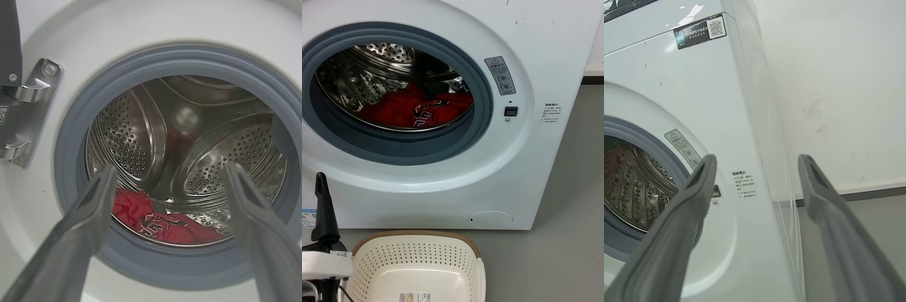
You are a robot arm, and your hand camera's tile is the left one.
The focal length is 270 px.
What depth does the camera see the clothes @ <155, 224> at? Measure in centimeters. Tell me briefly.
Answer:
The clothes @ <155, 224> sits about 56.8 cm away.
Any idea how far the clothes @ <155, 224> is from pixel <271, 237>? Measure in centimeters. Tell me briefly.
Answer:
The distance is about 51.6 cm.
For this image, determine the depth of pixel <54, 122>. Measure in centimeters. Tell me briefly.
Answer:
Approximately 34.4 cm.
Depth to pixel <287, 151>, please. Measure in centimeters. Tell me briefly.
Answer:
35.0 cm or so.
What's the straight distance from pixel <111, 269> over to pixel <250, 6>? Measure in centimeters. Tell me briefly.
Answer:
About 38.9 cm, straight-line.
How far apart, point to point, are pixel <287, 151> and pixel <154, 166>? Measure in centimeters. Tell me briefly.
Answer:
Best guess: 44.8 cm.
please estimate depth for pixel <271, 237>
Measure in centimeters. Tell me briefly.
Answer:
About 6.9 cm.
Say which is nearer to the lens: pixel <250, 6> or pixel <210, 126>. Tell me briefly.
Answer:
Pixel <250, 6> is nearer the lens.
